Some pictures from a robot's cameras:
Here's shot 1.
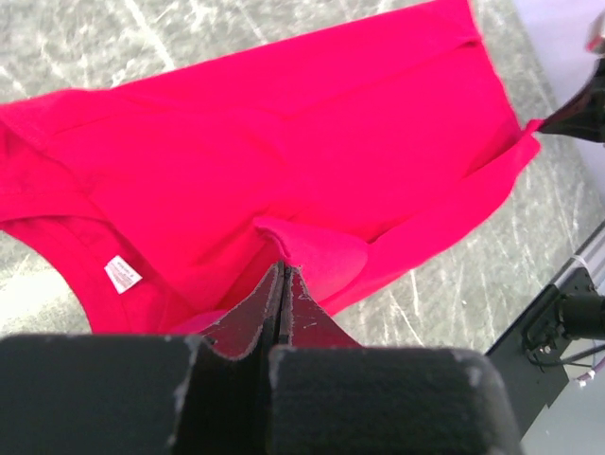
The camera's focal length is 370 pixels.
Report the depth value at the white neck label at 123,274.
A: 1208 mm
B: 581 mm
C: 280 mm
C
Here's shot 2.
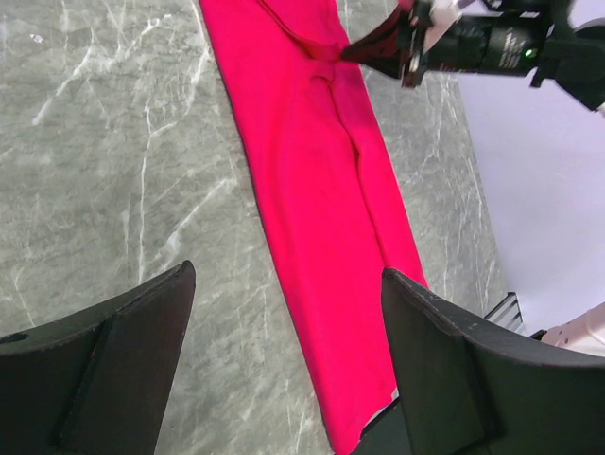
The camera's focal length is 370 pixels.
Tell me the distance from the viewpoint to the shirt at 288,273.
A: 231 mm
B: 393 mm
B
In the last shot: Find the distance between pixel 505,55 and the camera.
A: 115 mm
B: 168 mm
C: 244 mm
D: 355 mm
D
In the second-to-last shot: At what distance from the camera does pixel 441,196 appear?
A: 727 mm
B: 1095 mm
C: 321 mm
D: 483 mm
D
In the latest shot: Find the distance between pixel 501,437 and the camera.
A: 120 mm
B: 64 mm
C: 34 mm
B
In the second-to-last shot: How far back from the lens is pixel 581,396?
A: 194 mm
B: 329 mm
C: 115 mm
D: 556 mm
D
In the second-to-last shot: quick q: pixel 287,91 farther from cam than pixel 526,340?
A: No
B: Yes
A
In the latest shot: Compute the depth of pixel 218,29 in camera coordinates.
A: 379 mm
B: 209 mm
A
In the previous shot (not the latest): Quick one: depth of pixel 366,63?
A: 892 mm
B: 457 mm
B
